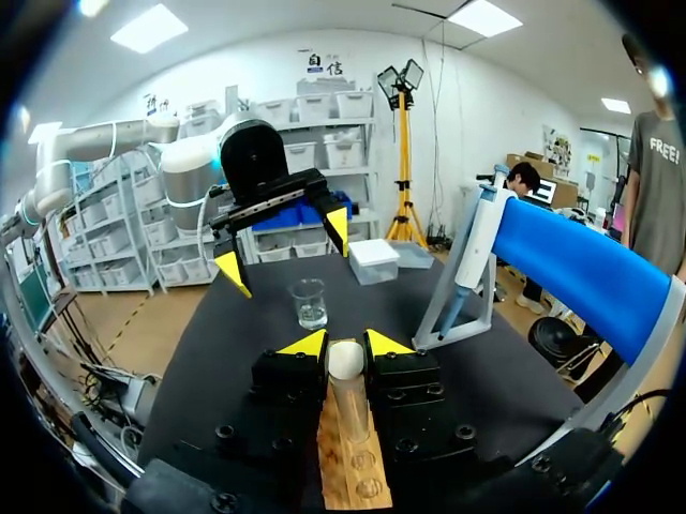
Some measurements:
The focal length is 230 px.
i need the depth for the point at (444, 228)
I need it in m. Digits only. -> 2.71
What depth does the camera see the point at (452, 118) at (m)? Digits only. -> 2.17
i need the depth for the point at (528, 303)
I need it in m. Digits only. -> 1.37
